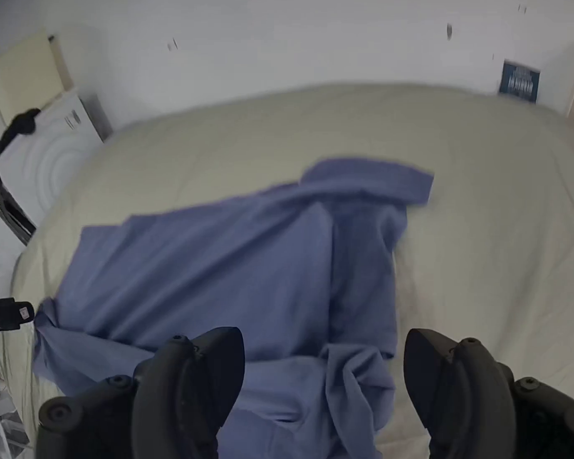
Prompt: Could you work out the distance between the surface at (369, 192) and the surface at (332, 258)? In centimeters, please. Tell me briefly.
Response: approx 9 centimeters

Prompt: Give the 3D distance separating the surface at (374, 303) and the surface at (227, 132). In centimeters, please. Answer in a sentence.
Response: They're about 49 centimeters apart.

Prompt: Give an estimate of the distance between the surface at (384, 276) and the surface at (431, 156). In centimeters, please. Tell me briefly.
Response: roughly 24 centimeters

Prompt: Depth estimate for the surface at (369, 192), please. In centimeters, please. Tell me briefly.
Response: About 25 centimeters from the camera.

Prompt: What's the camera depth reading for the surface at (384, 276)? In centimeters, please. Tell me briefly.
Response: Depth: 19 centimeters.

